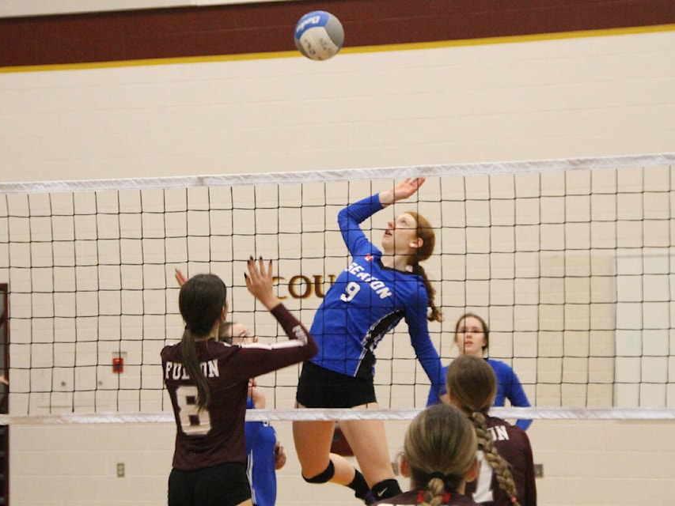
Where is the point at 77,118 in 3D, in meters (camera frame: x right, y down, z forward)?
(-2.40, -1.24, 16.54)

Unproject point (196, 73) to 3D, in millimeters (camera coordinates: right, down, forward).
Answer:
(-1289, -1640, 16349)

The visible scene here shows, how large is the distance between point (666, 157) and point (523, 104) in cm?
599

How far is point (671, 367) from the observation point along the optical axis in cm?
1474

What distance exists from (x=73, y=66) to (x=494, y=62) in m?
3.98

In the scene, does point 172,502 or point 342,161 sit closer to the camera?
point 172,502

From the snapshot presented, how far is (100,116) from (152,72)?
63 cm

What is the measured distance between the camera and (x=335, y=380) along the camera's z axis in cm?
1027

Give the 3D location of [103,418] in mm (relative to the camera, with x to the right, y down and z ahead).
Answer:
(-1313, 929, 10012)

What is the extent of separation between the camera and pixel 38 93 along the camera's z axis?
1670cm

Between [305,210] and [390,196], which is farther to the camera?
[305,210]

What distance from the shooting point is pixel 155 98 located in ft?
53.8

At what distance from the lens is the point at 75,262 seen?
1519 cm

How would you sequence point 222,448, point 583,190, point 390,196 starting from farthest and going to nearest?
point 583,190
point 390,196
point 222,448

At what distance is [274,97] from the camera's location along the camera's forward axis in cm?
1611

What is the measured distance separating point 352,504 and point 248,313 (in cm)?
192

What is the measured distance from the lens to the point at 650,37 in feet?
50.3

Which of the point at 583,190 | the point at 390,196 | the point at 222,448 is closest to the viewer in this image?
the point at 222,448

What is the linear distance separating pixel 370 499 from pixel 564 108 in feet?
18.4

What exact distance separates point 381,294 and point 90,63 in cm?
715

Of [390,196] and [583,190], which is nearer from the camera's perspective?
[390,196]

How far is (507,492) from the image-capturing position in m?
6.02

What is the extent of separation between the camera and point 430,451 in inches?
201
